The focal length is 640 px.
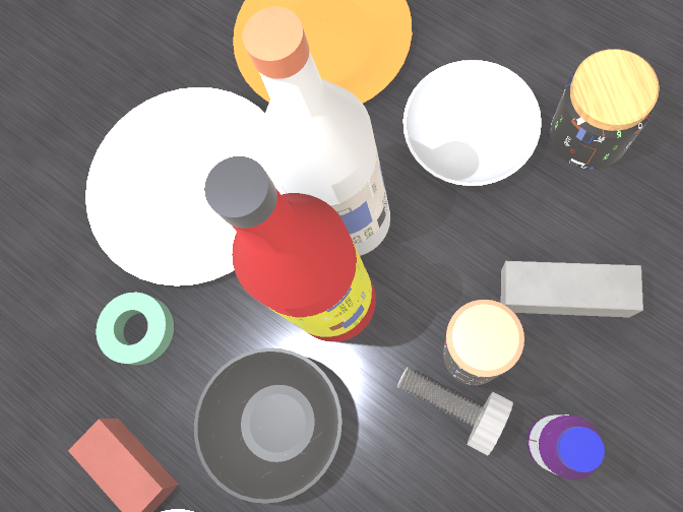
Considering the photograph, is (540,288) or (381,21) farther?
(381,21)

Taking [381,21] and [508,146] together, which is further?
[381,21]

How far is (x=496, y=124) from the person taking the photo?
60.0 centimetres

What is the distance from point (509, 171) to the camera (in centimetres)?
56.2

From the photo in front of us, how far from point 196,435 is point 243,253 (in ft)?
0.749

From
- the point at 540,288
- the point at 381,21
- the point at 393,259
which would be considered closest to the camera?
the point at 540,288

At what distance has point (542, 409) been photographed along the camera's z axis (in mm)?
536

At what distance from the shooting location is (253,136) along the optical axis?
0.624 metres

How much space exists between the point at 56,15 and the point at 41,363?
37.2cm

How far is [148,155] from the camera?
0.642 metres

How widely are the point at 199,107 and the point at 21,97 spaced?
0.652 feet

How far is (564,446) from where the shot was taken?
42.9cm

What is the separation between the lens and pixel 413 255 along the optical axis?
58.5 cm

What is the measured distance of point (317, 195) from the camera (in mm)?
428

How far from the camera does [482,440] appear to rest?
0.498 m

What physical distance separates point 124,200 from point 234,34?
0.200 m

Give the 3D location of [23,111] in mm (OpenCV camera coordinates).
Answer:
(-328, -150, 680)

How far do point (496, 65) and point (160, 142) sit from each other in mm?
336

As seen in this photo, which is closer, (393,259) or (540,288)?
(540,288)

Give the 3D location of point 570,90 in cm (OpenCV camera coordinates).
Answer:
(18.9, -13.6, 51.4)

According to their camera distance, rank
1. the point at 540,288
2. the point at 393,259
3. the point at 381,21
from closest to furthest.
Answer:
the point at 540,288, the point at 393,259, the point at 381,21

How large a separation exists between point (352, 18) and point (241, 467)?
1.461ft

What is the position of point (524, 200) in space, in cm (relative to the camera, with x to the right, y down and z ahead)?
(17.1, -5.2, 58.2)
